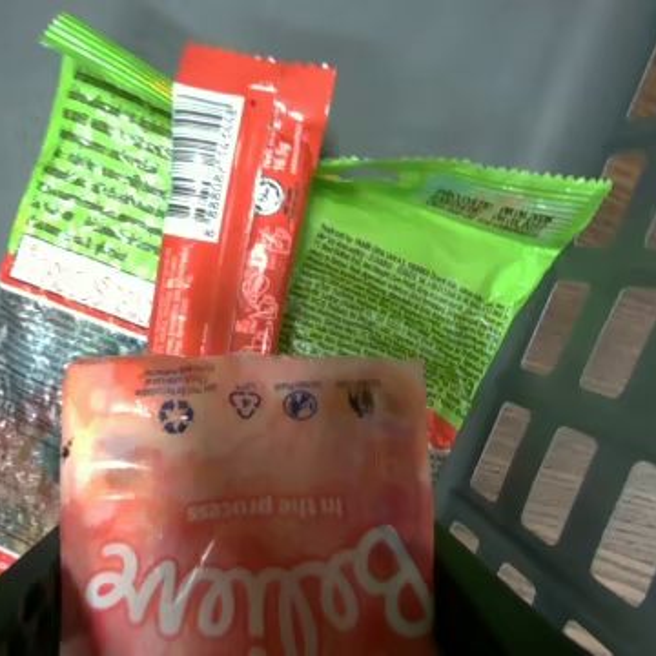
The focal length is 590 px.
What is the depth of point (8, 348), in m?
0.153
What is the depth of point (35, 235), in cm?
14.9
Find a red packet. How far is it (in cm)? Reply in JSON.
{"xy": [254, 101], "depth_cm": 12.9}
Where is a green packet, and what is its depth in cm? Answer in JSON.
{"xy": [436, 237], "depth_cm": 16.1}
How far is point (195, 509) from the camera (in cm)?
7.2
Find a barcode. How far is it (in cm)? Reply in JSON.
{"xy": [208, 112], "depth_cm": 12.9}
